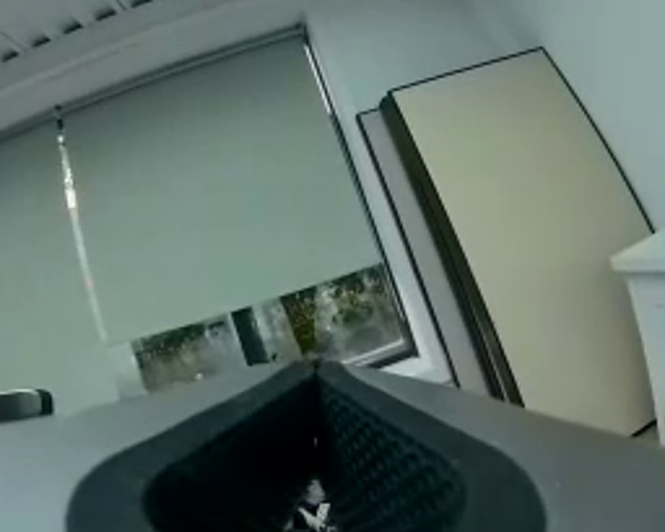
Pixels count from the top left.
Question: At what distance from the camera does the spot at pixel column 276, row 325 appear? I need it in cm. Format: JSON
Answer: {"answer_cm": 238.1}

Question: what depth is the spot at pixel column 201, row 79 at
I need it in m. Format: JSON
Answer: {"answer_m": 2.249}

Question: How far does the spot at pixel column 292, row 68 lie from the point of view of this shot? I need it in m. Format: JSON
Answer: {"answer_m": 2.275}

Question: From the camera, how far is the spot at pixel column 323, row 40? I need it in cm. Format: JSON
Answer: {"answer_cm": 208.7}

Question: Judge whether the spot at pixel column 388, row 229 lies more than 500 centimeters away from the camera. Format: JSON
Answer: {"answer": false}

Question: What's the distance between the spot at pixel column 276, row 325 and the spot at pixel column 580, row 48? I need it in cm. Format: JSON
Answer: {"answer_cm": 223.9}

